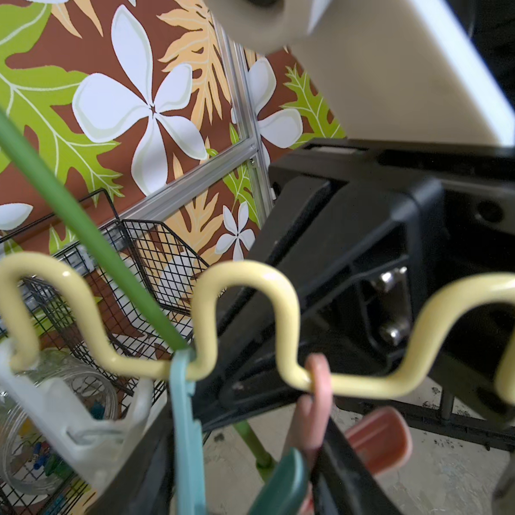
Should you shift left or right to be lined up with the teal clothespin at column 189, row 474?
left
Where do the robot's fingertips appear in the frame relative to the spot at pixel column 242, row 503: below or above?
above
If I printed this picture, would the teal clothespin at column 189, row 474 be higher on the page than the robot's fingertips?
no
